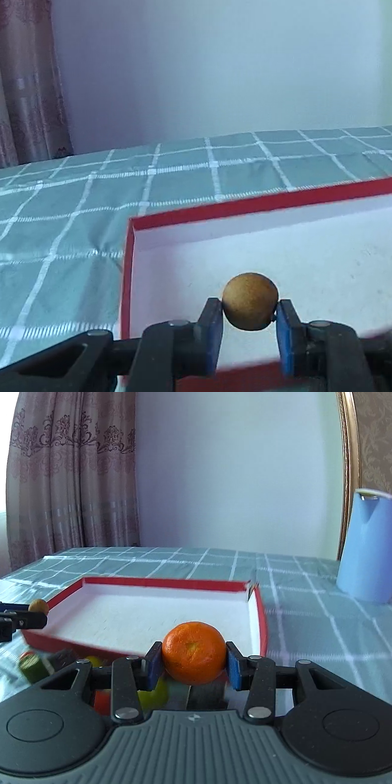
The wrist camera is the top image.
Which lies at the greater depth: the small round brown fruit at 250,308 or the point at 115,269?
point at 115,269
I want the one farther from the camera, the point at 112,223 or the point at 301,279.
point at 112,223
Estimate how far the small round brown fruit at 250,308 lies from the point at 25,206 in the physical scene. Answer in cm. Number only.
43.6
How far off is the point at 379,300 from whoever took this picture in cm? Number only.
24.0
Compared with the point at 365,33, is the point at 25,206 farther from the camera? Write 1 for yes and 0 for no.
0
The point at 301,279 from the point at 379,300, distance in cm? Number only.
6.4
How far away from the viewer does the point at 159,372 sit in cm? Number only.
7.6
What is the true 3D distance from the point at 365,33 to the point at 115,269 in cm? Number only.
106.2
